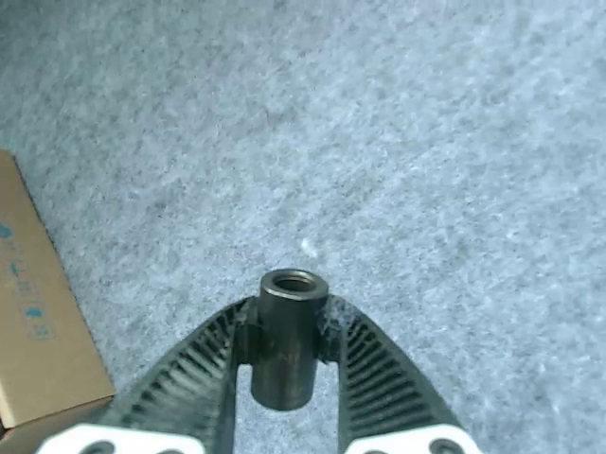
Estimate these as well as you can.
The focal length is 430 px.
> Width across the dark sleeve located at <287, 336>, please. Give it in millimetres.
17
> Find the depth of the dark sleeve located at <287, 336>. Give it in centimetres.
11.1
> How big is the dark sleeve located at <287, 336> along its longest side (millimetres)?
40
